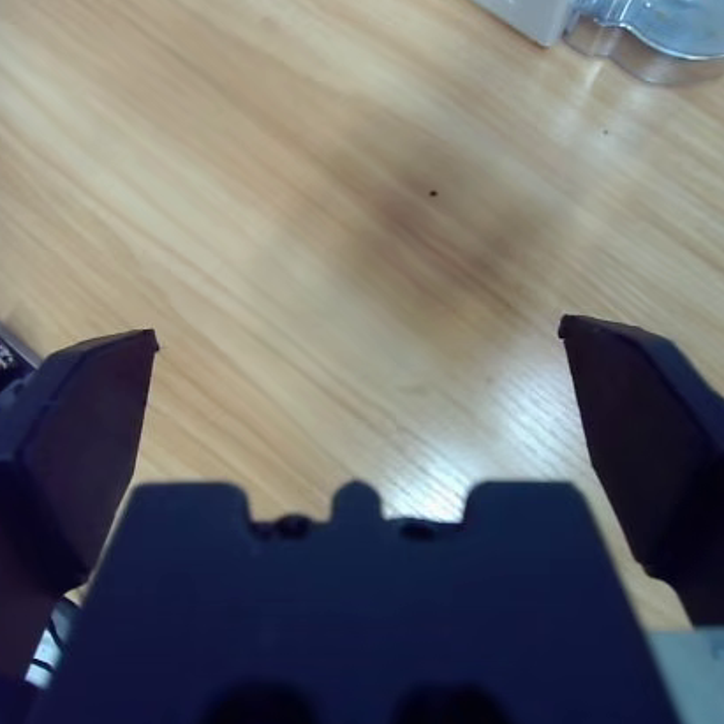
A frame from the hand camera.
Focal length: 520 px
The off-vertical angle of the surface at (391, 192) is 90°.
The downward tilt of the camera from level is 78°.
